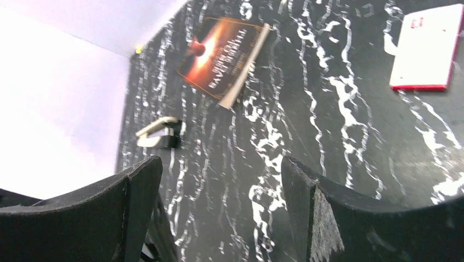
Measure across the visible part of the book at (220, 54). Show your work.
Real span ~ 14.2 cm
Endpoints: (203, 91), (237, 19)
Span in pixels = sqrt((237 - 203)**2 + (91 - 19)**2) = 80 px
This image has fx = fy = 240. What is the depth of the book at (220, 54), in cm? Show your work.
Distance = focal length * real span / span in pixels = 240 * 14.2 / 80 = 42.6 cm
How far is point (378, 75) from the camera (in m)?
0.235
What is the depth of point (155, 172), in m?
0.136
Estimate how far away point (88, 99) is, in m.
0.766
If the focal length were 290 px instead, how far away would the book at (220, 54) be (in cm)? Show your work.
Distance = focal length * real span / span in pixels = 290 * 14.2 / 80 = 51.5 cm
